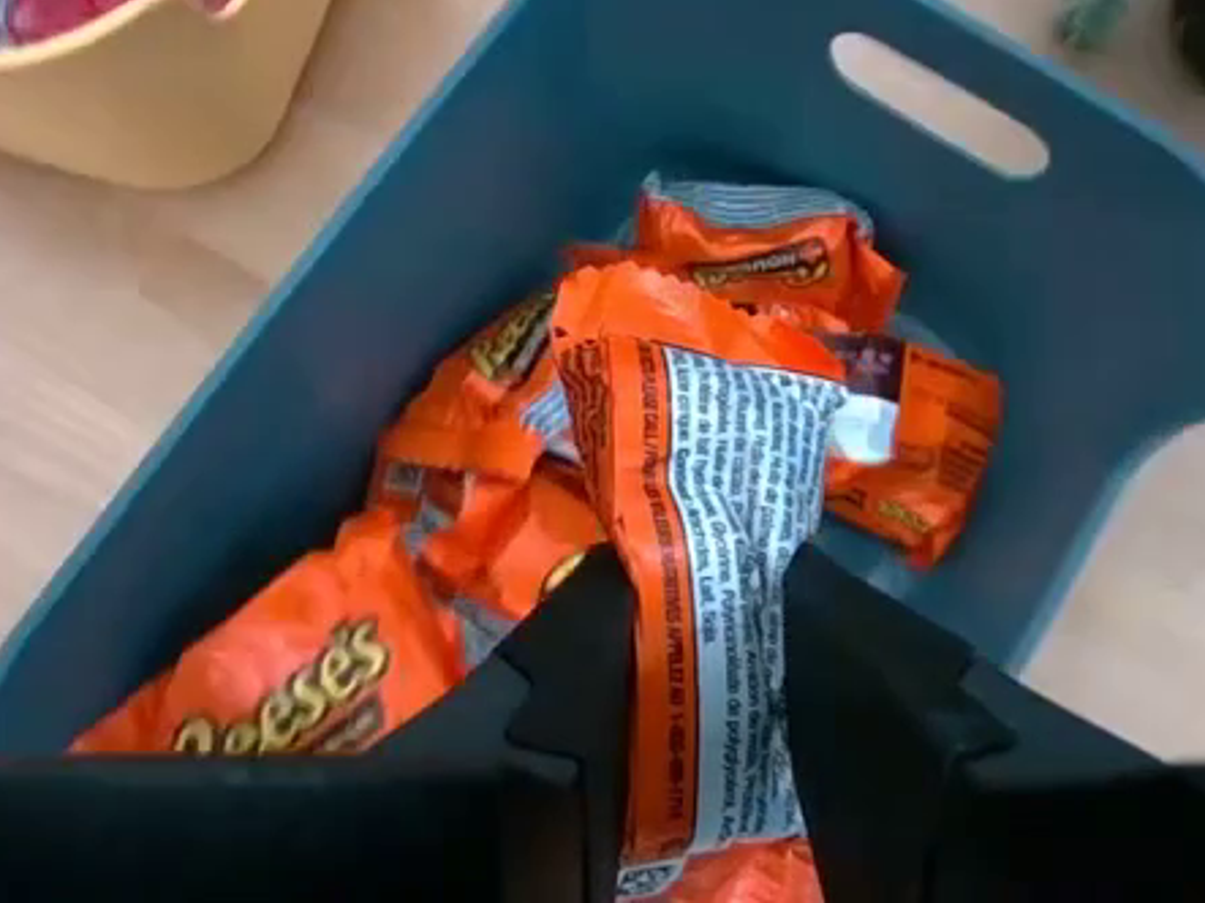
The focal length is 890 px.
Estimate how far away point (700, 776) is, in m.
0.087
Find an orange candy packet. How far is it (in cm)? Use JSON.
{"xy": [705, 390], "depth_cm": 10.7}
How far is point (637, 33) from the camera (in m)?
0.177
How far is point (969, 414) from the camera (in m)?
0.199
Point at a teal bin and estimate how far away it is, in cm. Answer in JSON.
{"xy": [1097, 273], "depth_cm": 16.9}
